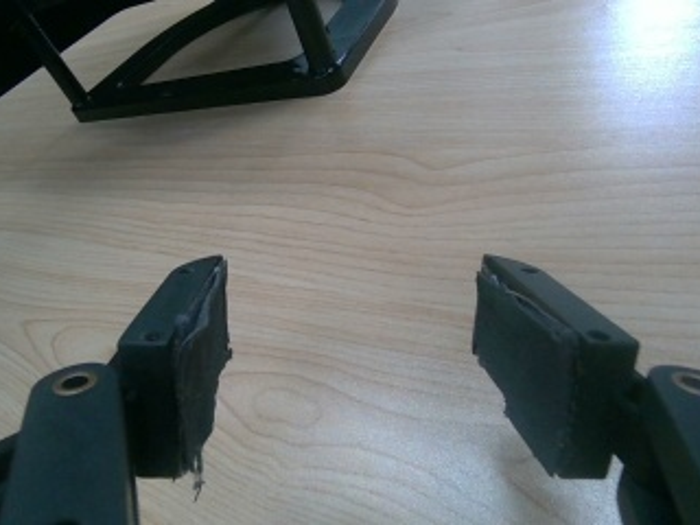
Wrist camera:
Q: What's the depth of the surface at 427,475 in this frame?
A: 128 mm
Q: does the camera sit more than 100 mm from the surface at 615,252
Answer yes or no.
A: Yes
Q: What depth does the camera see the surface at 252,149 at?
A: 274 mm
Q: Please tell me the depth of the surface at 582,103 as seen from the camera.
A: 215 mm
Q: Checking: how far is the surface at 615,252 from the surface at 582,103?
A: 88 mm
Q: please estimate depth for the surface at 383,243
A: 191 mm
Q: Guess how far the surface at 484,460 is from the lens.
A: 127 mm
